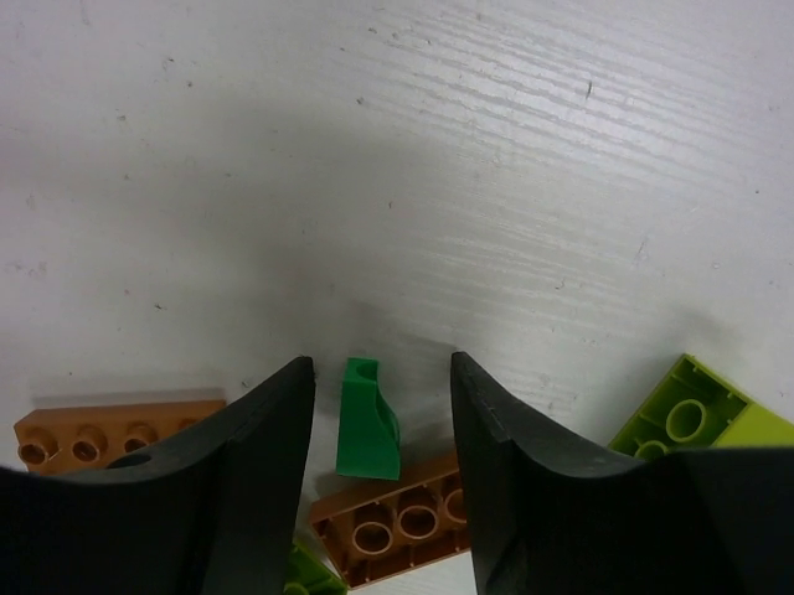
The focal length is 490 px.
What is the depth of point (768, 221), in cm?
13.9
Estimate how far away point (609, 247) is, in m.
0.141
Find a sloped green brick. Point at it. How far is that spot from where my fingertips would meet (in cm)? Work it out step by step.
Where the fingertips would meet: pixel (382, 364), depth: about 14.9 cm
Sloped green brick: pixel (369, 428), depth: about 14.2 cm
Ahead = object depth - fingertip depth = 14.2 - 14.9 = -0.7 cm
Right of the fingertips: about -0.4 cm
Down from the fingertips: about 1.8 cm
Distance = sqrt(ahead^2 + right^2 + down^2) = sqrt((-0.7)^2 + (-0.4)^2 + 1.8^2) = 2.0 cm
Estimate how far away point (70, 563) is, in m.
0.045
